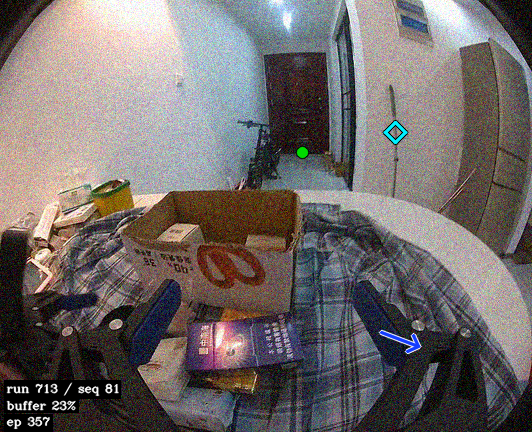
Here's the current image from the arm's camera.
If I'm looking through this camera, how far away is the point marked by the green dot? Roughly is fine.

approx. 400 centimeters

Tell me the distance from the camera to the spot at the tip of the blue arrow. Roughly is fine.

approx. 5 centimeters

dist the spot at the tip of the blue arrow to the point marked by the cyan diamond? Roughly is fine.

approx. 156 centimeters

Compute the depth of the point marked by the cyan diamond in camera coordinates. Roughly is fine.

approx. 114 centimeters

